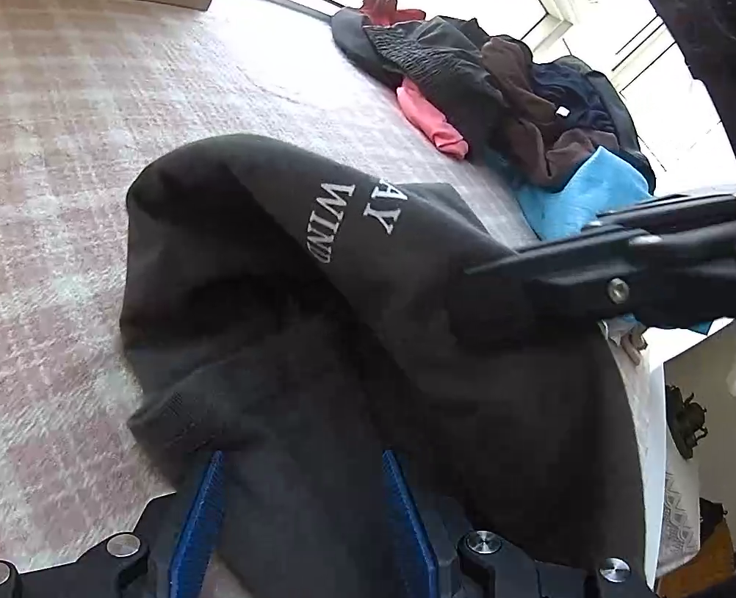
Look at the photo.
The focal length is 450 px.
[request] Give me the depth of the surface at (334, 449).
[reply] About 5.5 inches.
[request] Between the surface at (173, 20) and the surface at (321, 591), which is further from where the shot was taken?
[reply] The surface at (173, 20).
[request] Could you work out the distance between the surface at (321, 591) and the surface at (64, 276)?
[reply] About 5.3 inches.
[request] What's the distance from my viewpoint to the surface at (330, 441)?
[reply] About 5.5 inches.
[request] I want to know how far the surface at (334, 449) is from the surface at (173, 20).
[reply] About 13.7 inches.
